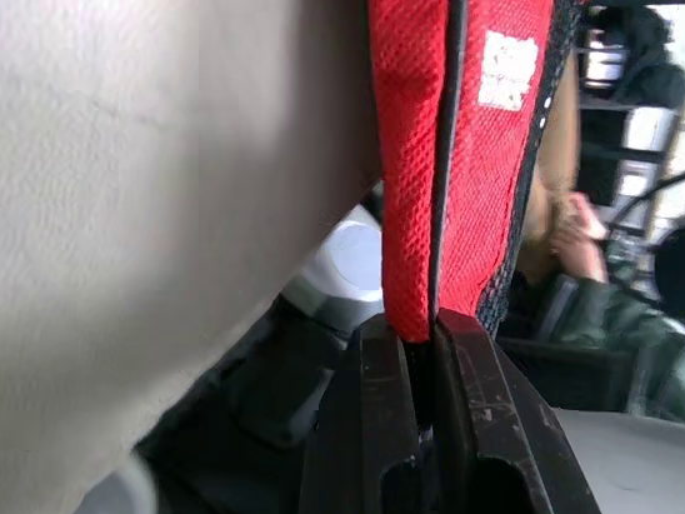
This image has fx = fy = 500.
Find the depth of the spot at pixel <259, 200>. 96 millimetres
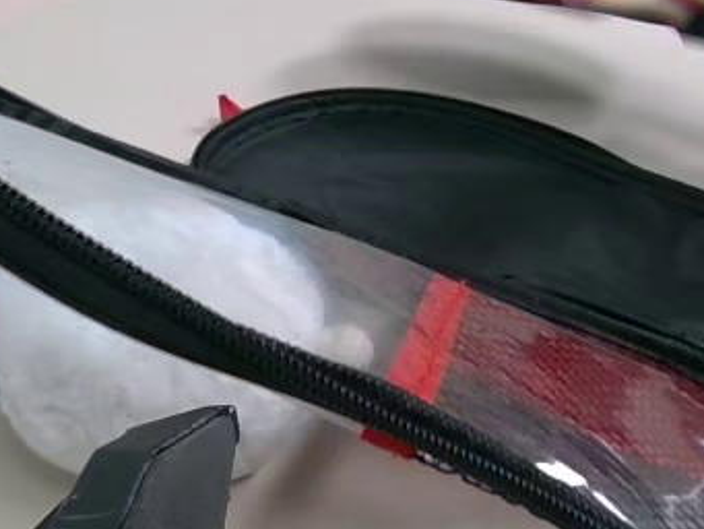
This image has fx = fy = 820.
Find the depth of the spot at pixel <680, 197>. 325 millimetres
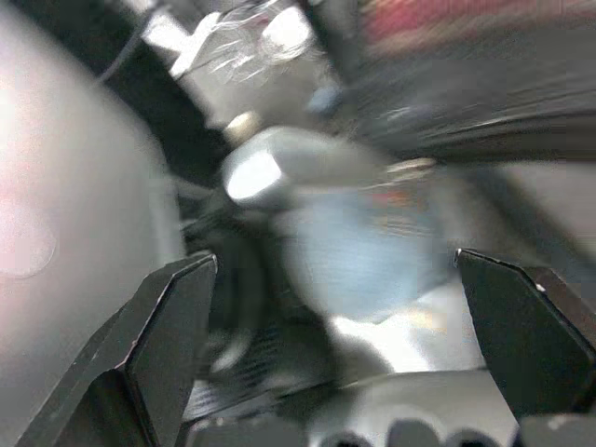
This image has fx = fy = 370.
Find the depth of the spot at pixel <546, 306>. 76 millimetres
